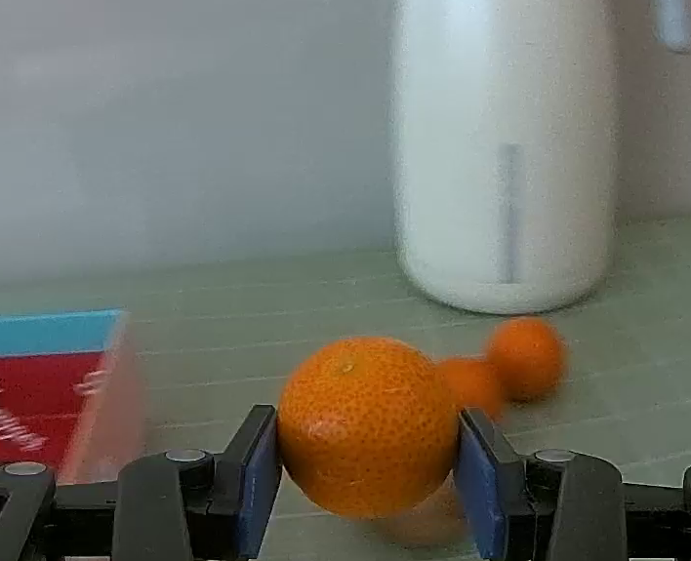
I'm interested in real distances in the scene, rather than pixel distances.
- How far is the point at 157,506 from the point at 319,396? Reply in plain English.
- The point at 319,396 lies at a distance from the point at 157,506 of about 5 centimetres.
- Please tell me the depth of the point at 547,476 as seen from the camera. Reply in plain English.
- The camera sees the point at 547,476 at a depth of 10 centimetres.
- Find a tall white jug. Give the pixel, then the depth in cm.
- 502,83, 36 centimetres
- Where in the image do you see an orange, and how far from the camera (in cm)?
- 367,426, 13 centimetres
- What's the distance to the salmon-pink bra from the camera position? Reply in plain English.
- No salmon-pink bra in view, so I can't say.
